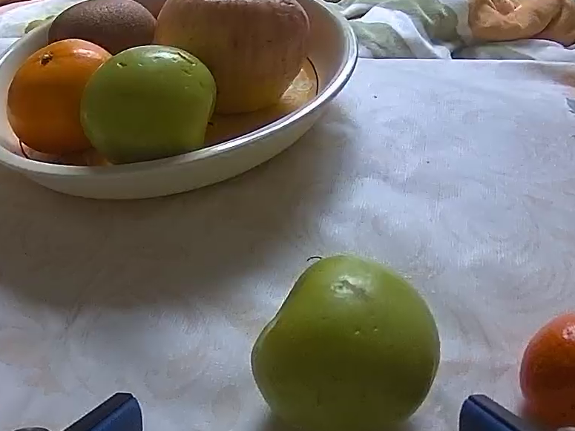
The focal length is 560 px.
Query: After turning the image 90 degrees clockwise, is the kiwi below or above the green apple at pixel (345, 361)?
Result: above
Query: Towing the kiwi and the green apple away from the lens together, is the green apple the trailing one?
Result: yes
Query: If you covered the half of the photo that doesn't show the kiwi, which half would stay visible, left or right?
Result: left
